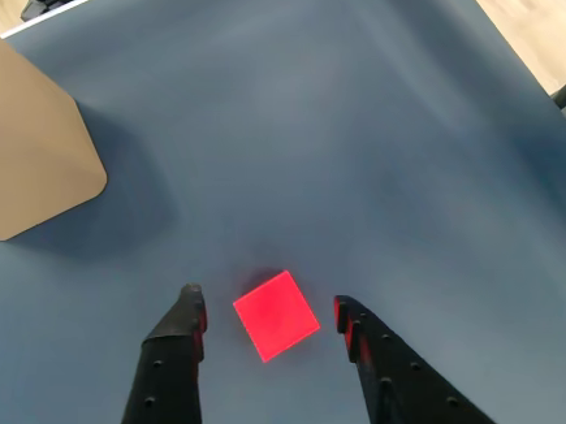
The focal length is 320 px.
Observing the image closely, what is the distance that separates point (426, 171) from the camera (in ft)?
0.634

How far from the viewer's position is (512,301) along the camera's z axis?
18.0cm

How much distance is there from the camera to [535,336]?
177 mm

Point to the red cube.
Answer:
[276, 316]

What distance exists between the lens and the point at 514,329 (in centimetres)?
17.8
